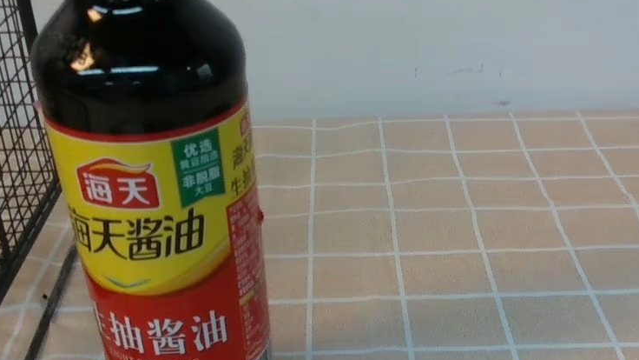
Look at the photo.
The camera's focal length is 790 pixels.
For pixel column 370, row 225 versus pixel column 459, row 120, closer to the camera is pixel column 370, row 225.
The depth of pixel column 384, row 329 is thirty-nine centimetres.
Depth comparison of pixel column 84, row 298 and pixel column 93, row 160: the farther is pixel column 84, row 298.
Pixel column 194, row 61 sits twenty-two centimetres from the camera.
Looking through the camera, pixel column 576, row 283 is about forty-one centimetres away.
